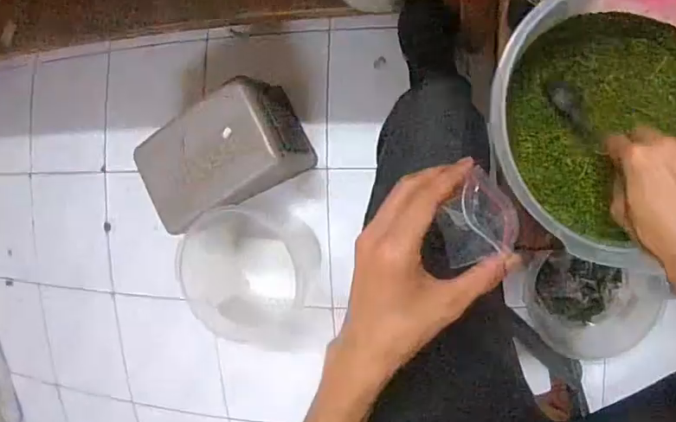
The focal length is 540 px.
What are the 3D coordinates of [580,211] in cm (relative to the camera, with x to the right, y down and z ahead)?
(21.1, 0.2, 43.3)

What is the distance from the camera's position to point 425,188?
1.170ft

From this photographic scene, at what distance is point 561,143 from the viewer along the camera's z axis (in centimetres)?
46.2

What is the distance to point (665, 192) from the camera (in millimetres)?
327

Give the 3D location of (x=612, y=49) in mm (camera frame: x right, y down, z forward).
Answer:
(264, -160, 456)

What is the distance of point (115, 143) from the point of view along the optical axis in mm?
1245

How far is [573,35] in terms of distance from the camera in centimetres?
46.5

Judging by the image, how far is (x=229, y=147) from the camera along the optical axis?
94.6 centimetres

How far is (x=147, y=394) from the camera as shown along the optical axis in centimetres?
125.1

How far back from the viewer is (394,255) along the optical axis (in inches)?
13.32

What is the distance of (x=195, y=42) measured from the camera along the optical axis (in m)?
1.163
